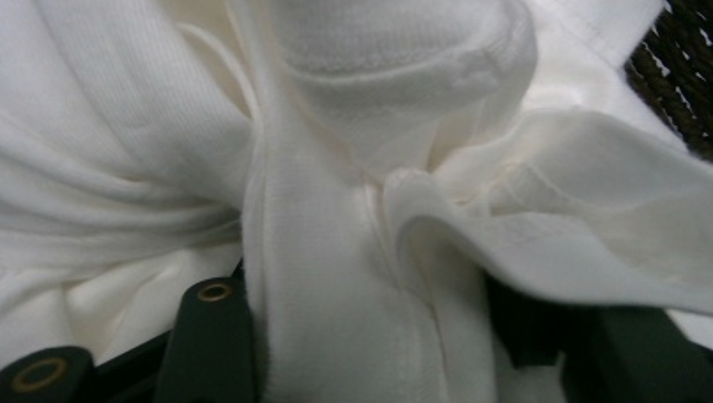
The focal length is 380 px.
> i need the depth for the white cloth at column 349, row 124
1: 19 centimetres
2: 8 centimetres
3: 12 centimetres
2
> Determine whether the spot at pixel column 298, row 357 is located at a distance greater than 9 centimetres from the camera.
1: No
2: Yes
1
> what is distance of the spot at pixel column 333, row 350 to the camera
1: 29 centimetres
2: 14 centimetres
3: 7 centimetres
3
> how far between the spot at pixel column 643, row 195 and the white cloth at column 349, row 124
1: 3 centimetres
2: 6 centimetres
2
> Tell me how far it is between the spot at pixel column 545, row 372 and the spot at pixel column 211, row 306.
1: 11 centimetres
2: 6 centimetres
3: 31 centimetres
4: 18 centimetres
2
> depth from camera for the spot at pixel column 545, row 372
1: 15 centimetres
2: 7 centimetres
2
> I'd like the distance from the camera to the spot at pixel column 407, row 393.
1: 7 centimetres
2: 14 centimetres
1
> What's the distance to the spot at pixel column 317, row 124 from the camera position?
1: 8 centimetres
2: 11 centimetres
1
